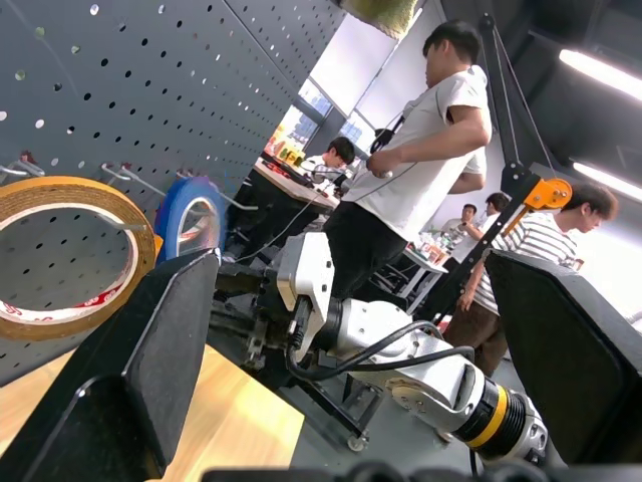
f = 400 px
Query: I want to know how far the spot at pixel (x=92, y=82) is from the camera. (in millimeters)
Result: Approximately 271 millimeters.
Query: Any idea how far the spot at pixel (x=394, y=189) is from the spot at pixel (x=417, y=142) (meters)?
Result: About 0.140 meters apart.
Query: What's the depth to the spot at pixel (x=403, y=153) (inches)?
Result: Depth: 41.2 inches.
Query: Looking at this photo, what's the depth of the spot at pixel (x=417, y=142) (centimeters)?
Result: Approximately 104.7 centimeters.
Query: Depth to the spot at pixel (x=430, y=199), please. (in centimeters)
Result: Maybe 112.1 centimeters.
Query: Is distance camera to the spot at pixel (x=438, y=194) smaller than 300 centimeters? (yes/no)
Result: Yes.
